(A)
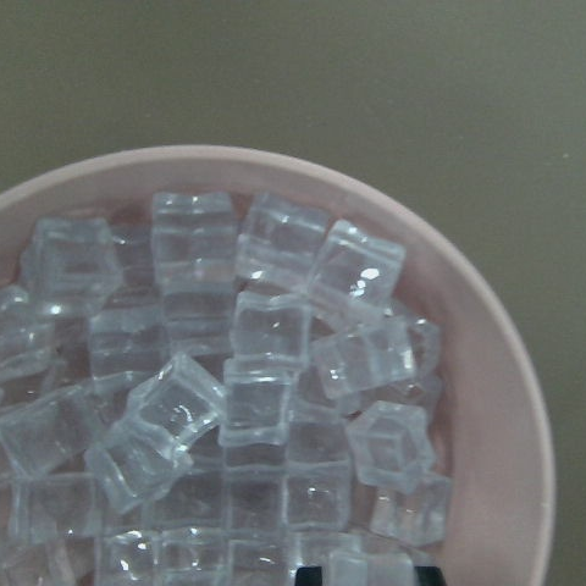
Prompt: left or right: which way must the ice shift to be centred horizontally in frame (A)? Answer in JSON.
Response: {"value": "left"}

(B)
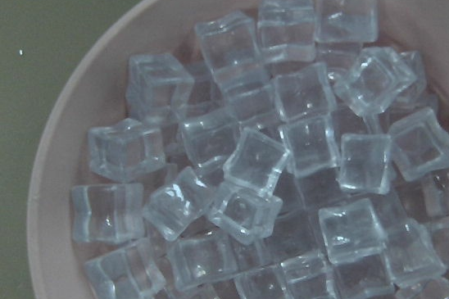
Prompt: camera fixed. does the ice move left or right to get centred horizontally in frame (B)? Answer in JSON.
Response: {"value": "right"}

